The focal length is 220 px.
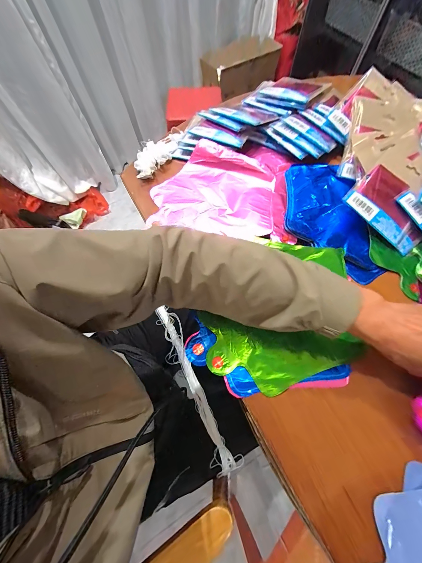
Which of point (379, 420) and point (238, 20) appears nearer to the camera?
point (379, 420)

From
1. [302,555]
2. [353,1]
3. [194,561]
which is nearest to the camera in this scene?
[194,561]

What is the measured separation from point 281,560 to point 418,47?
2.059 meters

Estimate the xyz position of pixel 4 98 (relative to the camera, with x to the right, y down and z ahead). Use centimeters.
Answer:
(-87.8, -77.9, 94.6)

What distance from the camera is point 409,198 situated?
0.371m

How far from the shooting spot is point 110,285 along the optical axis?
0.197m

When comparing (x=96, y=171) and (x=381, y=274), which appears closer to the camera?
(x=381, y=274)

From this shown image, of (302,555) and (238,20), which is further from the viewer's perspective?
(238,20)

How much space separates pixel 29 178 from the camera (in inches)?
46.83

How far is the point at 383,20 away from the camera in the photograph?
1040 millimetres

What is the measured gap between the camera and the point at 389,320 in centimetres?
24.4

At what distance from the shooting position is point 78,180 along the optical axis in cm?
142.7

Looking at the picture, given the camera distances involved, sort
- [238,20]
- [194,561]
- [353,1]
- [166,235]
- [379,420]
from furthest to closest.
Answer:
[238,20], [353,1], [194,561], [379,420], [166,235]

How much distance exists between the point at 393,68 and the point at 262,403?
72.33 inches

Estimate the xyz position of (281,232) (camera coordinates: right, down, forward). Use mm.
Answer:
(121, -85, 382)

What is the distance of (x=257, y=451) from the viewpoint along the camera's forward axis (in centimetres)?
94.0

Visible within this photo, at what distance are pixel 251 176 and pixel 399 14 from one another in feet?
4.659

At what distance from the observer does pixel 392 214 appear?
0.372 m

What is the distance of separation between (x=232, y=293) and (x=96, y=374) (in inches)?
6.61

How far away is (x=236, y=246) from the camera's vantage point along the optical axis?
239 mm

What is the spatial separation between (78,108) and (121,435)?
146.8 cm

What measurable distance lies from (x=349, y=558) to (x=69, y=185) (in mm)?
1846

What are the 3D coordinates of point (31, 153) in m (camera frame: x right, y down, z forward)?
(-0.922, -0.661, 1.143)
